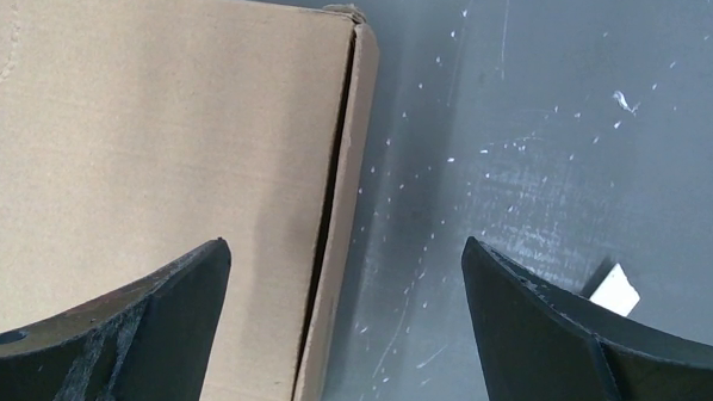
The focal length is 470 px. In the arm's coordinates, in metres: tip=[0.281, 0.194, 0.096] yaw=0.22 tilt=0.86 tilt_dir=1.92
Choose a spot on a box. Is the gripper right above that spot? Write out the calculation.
Box: pixel (156, 122)
Going straight down, the gripper lands at: (370, 226)
Offset right in the picture ≈ -0.076 m
Offset up in the picture ≈ 0.045 m
Picture right, in the arm's axes = (cos(yaw), sin(yaw)) = (cos(0.22), sin(0.22)) = (0.976, 0.218)
Picture up, in the arm's axes = (-sin(yaw), cos(yaw)) = (-0.218, 0.976)
Move = offset right × picture right + offset up × picture up = -0.076 × (0.976, 0.218) + 0.045 × (-0.218, 0.976) = (-0.084, 0.027) m
New position = tip + move = (0.281, 0.194) + (-0.084, 0.027) = (0.197, 0.221) m
Distance to move = √((-0.084)² + 0.027²) = 0.088 m
Lined up (within 0.02 m)? 0.088 ≥ 0.02, so no
